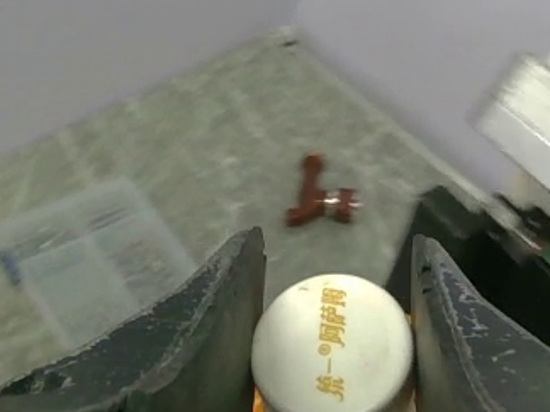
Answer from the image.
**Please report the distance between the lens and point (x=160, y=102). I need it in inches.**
35.2in

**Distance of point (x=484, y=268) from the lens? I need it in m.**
0.225m

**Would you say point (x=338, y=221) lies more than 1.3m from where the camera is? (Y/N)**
N

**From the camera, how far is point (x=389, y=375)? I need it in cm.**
12.4cm

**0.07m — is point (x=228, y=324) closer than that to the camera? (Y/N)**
N

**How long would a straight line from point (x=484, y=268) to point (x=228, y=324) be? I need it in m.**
0.139m

